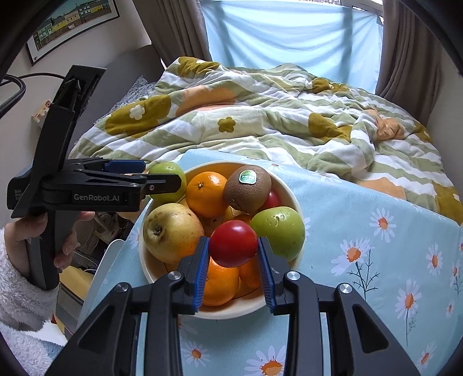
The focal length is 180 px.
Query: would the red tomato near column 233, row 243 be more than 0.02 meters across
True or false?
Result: True.
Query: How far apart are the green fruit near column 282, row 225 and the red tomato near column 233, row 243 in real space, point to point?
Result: 0.057 meters.
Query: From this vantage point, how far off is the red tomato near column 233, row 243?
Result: 0.108 meters.
